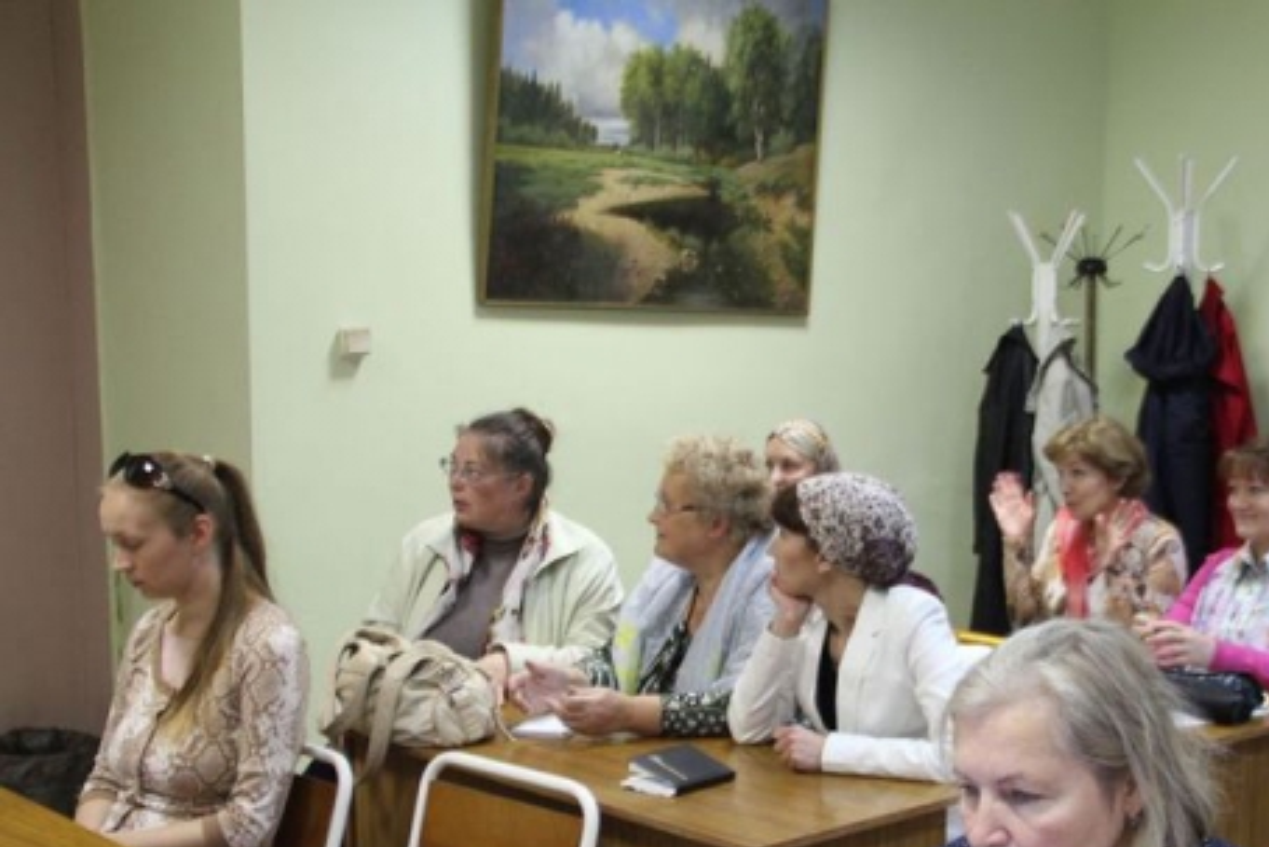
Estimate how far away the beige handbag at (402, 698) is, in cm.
318.8
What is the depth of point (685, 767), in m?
2.887
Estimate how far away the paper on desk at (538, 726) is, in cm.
330.7
